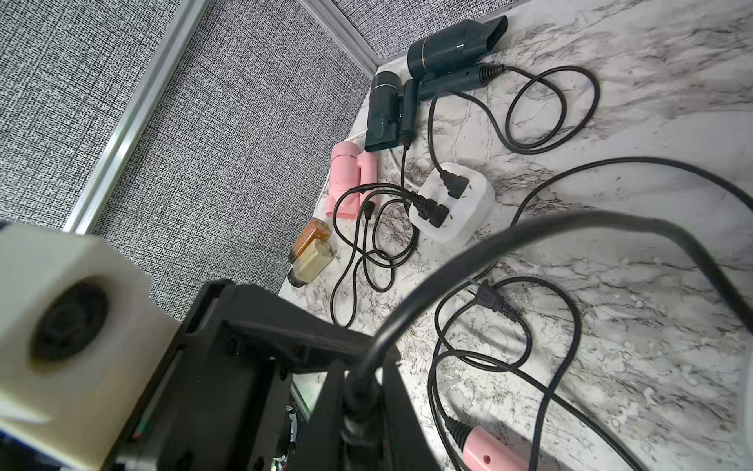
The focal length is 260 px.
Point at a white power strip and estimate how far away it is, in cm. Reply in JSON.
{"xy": [469, 208], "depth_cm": 33.0}
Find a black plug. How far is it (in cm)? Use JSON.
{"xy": [487, 298], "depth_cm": 28.3}
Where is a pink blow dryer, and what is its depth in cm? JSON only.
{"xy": [354, 164], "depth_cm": 54.6}
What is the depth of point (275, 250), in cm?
73.0
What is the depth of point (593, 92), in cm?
30.0
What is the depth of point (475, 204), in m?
0.326
